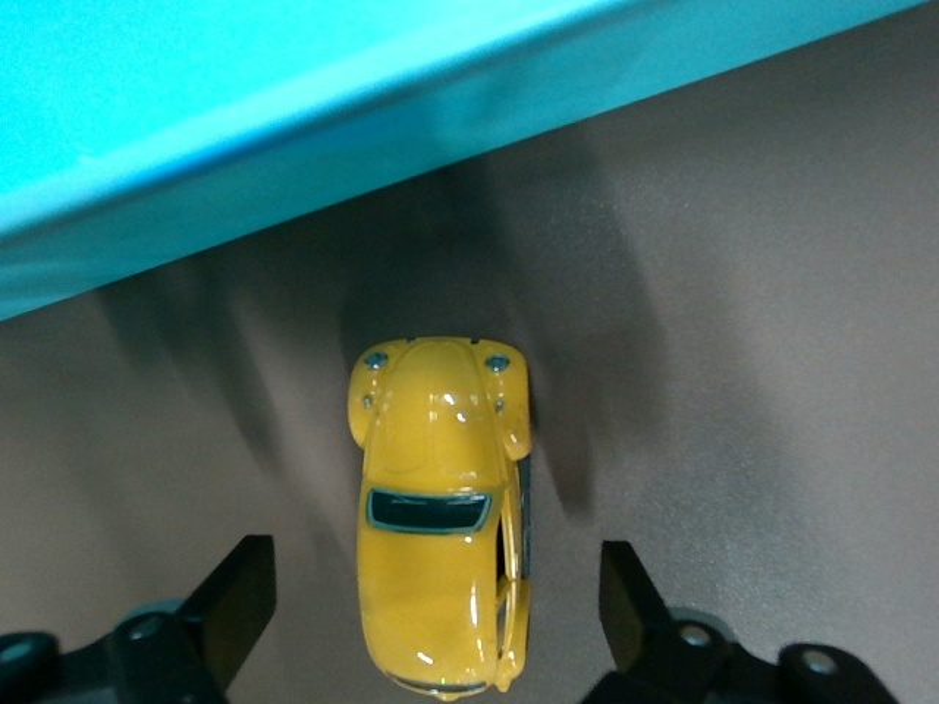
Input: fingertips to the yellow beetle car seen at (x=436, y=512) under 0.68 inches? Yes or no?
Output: No
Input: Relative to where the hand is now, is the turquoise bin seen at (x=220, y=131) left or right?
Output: Left
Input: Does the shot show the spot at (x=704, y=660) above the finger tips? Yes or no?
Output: No
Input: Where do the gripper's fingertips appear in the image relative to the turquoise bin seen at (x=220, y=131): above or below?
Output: Below
